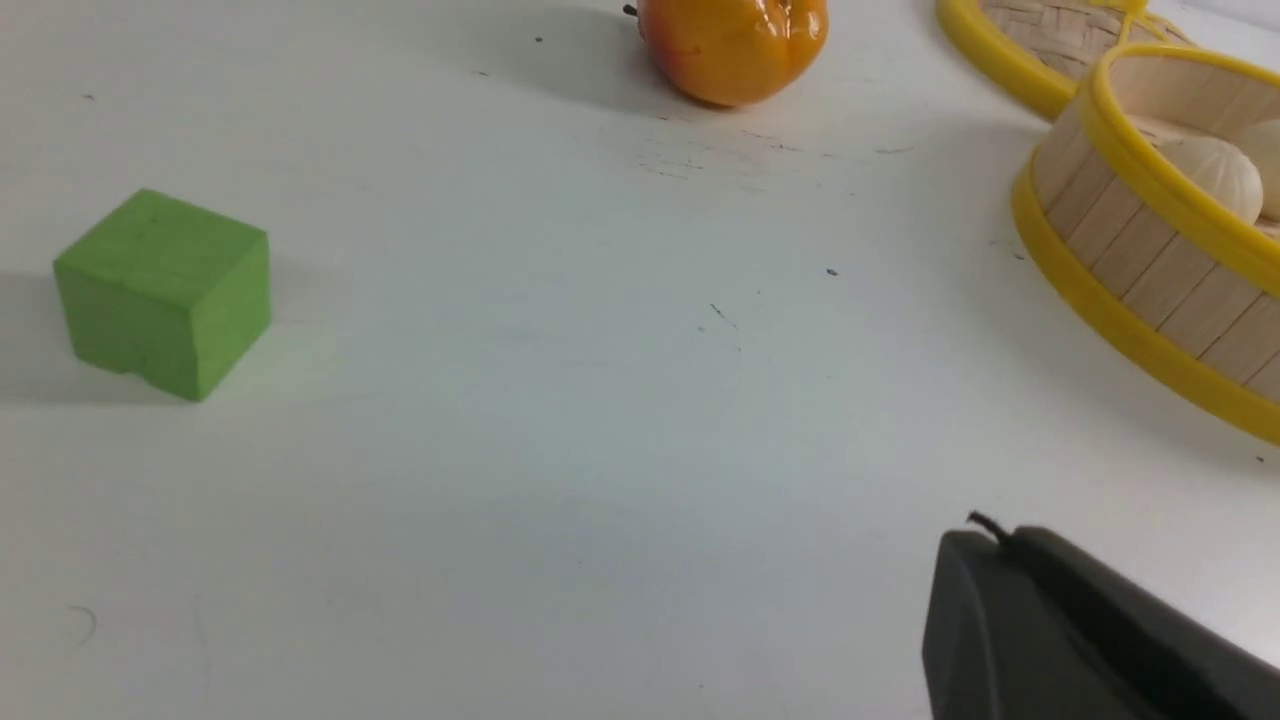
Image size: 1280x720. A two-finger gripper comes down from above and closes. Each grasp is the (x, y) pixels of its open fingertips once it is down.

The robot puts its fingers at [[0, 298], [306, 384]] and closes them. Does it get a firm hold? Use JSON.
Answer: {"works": true}

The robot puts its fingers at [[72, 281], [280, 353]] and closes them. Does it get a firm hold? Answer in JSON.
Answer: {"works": true}

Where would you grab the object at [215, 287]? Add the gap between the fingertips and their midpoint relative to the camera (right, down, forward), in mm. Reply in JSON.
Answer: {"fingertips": [[18, 275], [306, 390]], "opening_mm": 81, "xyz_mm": [-126, -10, 236]}

